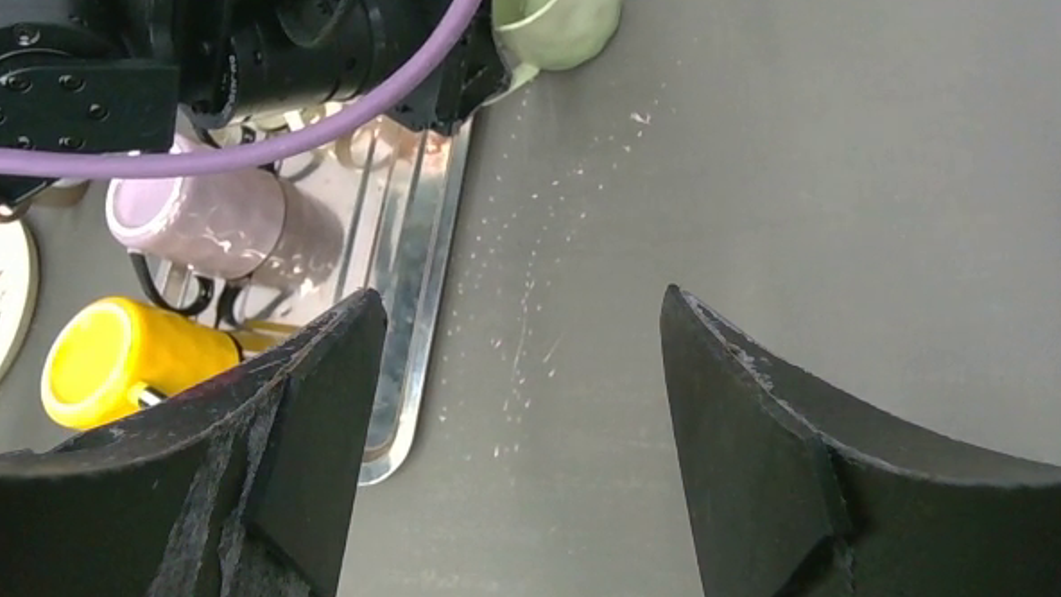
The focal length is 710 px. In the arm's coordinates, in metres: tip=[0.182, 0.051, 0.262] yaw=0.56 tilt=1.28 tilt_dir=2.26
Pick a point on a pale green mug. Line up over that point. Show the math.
Pale green mug: at (558, 0)
Where the gripper would land: (719, 413)
Error right in the image ≈ -0.057 m
Error up in the image ≈ 0.218 m
Image right, in the arm's axes = (cos(yaw), sin(yaw)) = (cos(0.56), sin(0.56)) = (0.847, 0.531)
Image up, in the arm's axes = (-sin(yaw), cos(yaw)) = (-0.531, 0.847)
Move = error right × image right + error up × image up = -0.057 × (0.847, 0.531) + 0.218 × (-0.531, 0.847) = (-0.164, 0.154) m
Target = tip + move = (0.182, 0.051) + (-0.164, 0.154) = (0.018, 0.205) m
Length of the move = √((-0.164)² + 0.154²) = 0.225 m
Lined up already (within 0.02 m)? 0.225 ≥ 0.02, so no
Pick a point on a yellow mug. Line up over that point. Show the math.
Yellow mug: at (128, 354)
Where the gripper would land: (719, 413)
Error right in the image ≈ -0.334 m
Error up in the image ≈ 0.037 m
Image right, in the arm's axes = (cos(yaw), sin(yaw)) = (cos(0.56), sin(0.56)) = (0.847, 0.531)
Image up, in the arm's axes = (-sin(yaw), cos(yaw)) = (-0.531, 0.847)
Move = error right × image right + error up × image up = -0.334 × (0.847, 0.531) + 0.037 × (-0.531, 0.847) = (-0.303, -0.146) m
Target = tip + move = (0.182, 0.051) + (-0.303, -0.146) = (-0.121, -0.095) m
Length of the move = √((-0.303)² + (-0.146)²) = 0.336 m
Lined up already (within 0.02 m)? 0.336 ≥ 0.02, so no
